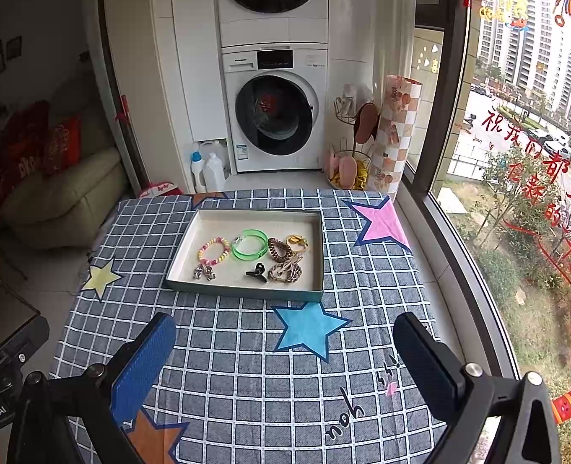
* **viewer distance to the point at (299, 376) (centimetres):** 35.1
* **distance the shallow rectangular tray at (243, 289) to the point at (191, 352) (centimetres):** 14.4
* **black hair clip visible:** Yes.
* **distance from camera to the point at (466, 225) (centimetres):** 102.2
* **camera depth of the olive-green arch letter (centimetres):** Not in view.
